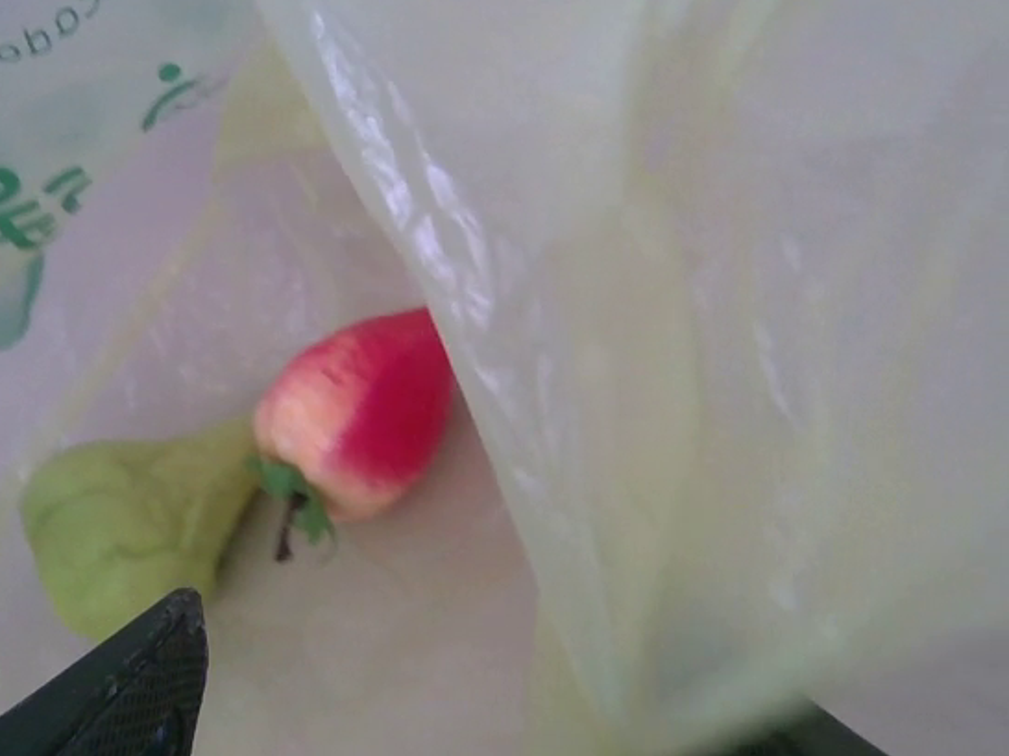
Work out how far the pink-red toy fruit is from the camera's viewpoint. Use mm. Approximately 205 mm.
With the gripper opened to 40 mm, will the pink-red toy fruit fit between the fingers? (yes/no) No.
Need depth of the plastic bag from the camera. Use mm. Approximately 224 mm.
